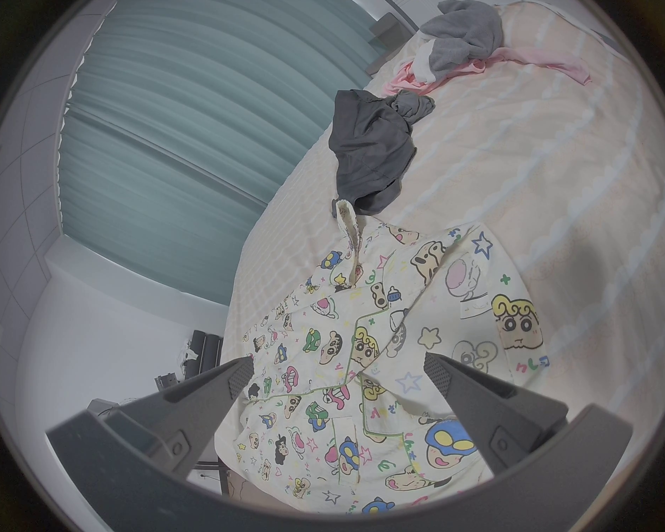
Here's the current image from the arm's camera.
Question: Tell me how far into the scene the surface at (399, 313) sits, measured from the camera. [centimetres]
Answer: 19.1 centimetres

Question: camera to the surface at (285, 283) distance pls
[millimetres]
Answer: 486 millimetres

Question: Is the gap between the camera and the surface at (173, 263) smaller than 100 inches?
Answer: yes

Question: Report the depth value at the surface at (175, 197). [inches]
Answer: 49.0 inches

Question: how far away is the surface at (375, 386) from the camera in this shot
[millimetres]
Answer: 182 millimetres

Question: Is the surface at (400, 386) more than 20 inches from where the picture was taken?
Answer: no

